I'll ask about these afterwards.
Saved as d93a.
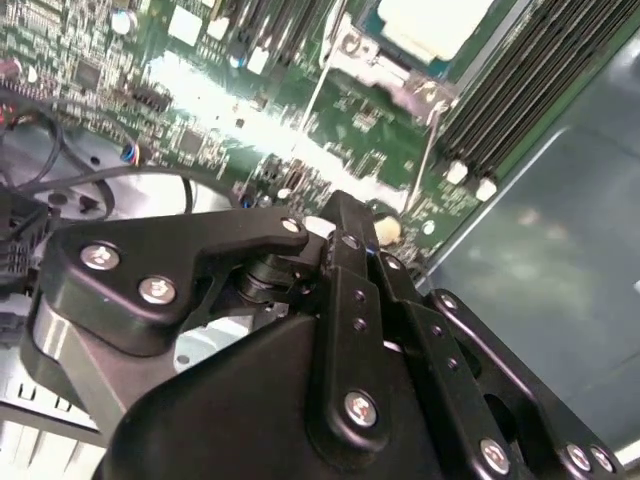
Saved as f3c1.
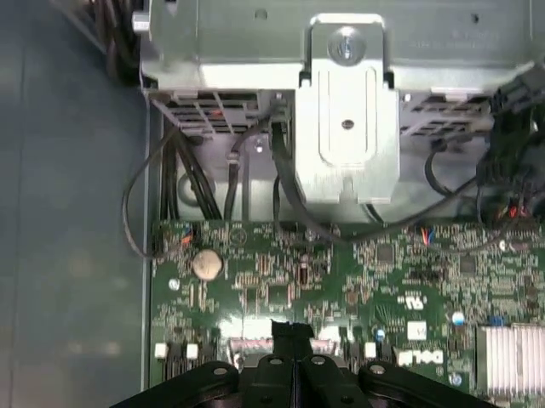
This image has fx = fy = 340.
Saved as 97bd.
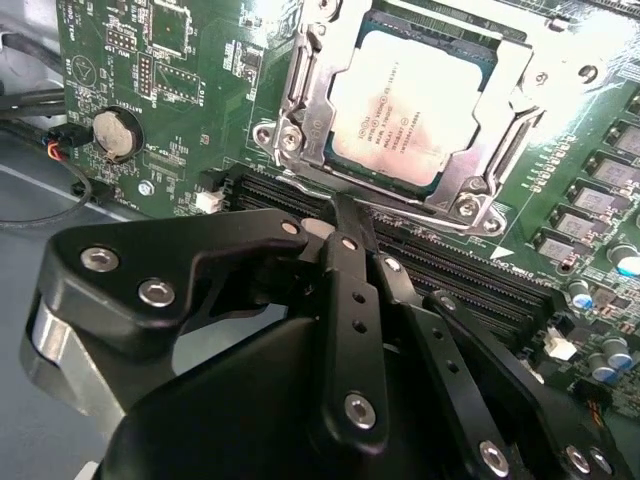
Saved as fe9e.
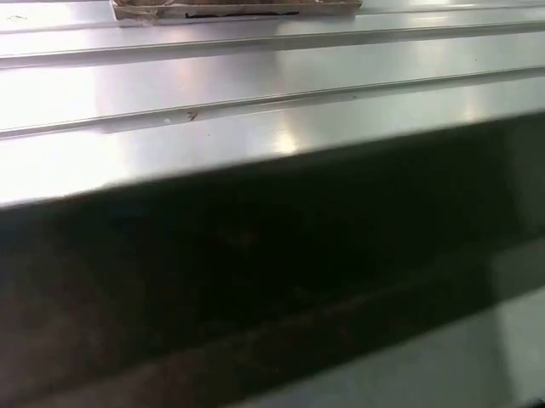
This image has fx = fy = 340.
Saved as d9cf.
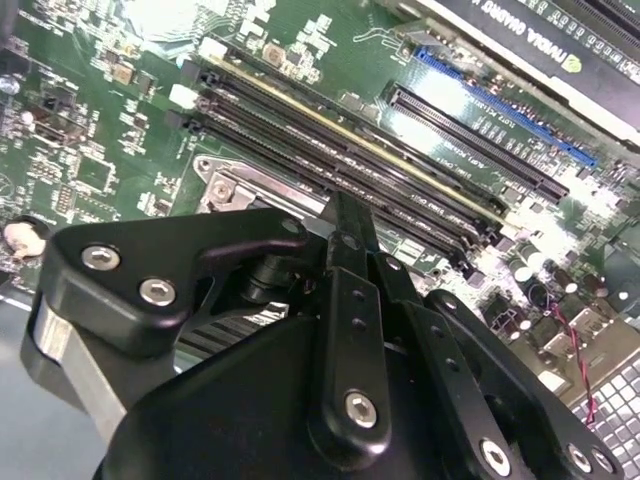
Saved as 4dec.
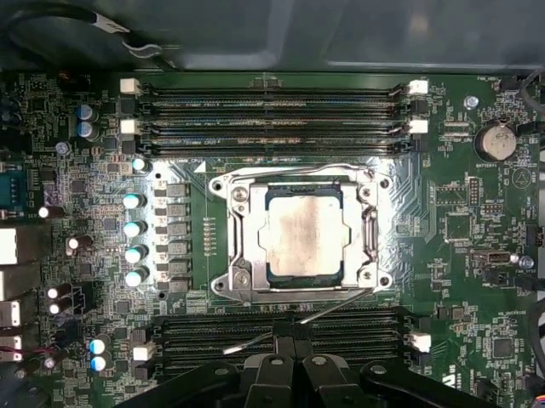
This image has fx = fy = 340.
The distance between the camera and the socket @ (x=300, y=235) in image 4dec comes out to 18.5 cm.
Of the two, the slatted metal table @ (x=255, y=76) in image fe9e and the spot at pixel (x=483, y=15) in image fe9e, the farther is the spot at pixel (x=483, y=15) in image fe9e.
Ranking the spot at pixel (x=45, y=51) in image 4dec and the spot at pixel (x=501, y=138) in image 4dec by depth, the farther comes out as the spot at pixel (x=501, y=138) in image 4dec.
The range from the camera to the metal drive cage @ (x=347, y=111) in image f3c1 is 15.7 cm.
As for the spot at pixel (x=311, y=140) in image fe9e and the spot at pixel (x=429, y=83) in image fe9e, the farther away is the spot at pixel (x=429, y=83) in image fe9e.
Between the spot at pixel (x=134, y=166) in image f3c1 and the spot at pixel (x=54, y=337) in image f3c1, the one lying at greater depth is the spot at pixel (x=134, y=166) in image f3c1.
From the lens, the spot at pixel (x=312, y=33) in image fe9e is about 23.0 cm away.
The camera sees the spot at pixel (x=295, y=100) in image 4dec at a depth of 18.8 cm.
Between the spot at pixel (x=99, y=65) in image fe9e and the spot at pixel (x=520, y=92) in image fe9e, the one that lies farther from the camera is the spot at pixel (x=520, y=92) in image fe9e.
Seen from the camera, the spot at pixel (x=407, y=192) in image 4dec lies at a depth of 19.6 cm.
